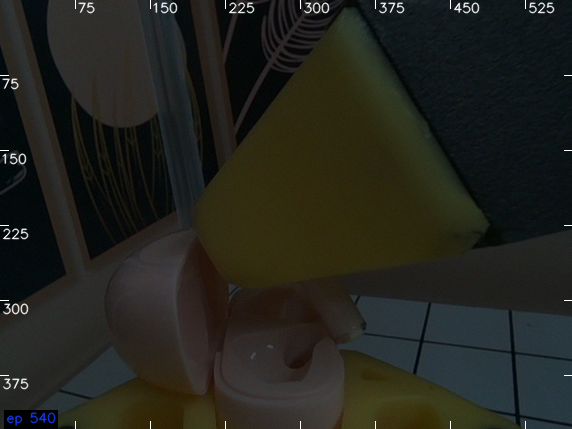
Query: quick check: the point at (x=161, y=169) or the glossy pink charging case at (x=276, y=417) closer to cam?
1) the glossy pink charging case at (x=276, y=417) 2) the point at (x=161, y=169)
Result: 1
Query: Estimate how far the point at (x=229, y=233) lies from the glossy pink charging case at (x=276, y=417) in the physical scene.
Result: 2.8 cm
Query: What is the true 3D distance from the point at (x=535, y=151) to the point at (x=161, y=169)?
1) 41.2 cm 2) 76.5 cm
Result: 2
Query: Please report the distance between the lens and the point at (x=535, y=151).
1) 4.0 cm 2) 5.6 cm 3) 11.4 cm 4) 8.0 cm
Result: 2
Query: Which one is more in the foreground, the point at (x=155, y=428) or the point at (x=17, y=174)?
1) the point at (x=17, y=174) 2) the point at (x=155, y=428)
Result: 2
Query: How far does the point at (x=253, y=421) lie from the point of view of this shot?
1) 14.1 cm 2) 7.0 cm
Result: 2
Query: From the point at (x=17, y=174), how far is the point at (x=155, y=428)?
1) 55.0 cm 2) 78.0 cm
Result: 1
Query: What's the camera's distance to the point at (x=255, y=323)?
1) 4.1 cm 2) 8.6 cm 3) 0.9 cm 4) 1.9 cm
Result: 2
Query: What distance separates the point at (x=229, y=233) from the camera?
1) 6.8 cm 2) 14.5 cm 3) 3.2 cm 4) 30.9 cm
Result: 1
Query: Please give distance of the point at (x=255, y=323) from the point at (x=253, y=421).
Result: 1.9 cm
